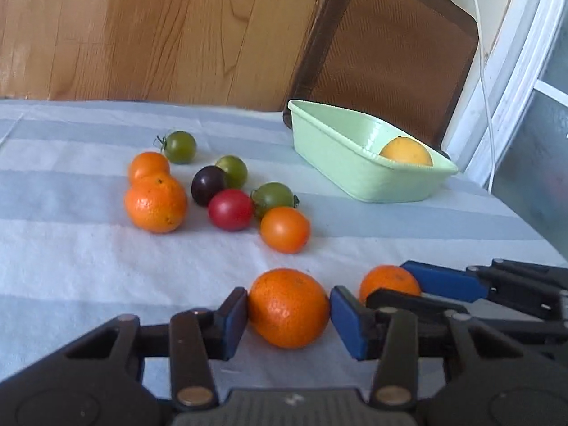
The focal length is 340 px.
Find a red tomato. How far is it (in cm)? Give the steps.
Position in the image: (230, 209)
Opposite edges: (207, 210), (253, 210)
Apparent size = 253 − 207 = 46 px
Actual size ≈ 3.0 cm
Distance from the camera = focal length × actual size ÷ apparent size = 340 × 3.0 ÷ 46 = 22.2 cm
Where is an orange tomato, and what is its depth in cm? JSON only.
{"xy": [284, 229], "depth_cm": 20.9}
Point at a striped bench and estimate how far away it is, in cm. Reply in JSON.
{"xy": [38, 250], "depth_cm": 14.8}
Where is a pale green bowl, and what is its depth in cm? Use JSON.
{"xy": [331, 160], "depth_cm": 33.1}
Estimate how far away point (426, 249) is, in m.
0.286
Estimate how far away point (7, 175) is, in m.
0.184
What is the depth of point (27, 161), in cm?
20.5
